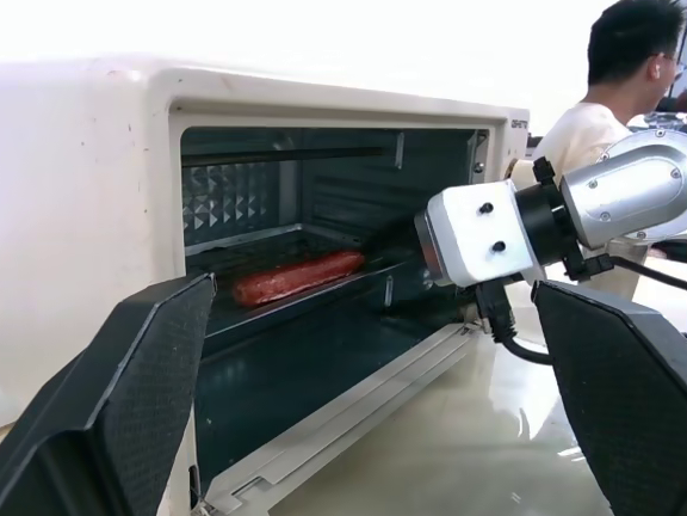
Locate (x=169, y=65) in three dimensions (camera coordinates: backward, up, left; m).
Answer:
(-0.133, 0.055, 0.049)

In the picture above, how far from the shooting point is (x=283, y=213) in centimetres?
52.1

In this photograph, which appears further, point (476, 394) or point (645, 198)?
point (476, 394)

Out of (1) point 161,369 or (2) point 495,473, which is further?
(2) point 495,473

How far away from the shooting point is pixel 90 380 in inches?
2.41

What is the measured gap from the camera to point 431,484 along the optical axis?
260 millimetres

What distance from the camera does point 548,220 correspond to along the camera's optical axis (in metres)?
0.239

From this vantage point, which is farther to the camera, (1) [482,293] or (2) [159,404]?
(1) [482,293]

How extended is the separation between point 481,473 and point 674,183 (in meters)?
0.186

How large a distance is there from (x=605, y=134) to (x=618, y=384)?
1.024 m

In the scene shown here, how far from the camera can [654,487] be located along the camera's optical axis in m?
0.066

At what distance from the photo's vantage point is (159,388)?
2.84 inches

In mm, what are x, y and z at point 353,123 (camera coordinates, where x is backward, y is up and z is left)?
(-198, 56, -4)

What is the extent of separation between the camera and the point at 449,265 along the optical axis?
0.772ft

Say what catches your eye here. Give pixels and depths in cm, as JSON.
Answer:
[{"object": "shiny ridged metal sausage tray", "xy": [319, 295], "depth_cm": 30.1}, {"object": "red sausage", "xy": [295, 278], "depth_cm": 32.1}]

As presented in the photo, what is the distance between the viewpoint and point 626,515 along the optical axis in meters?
0.071

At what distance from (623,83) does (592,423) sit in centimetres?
110.4

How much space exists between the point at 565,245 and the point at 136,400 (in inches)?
9.00
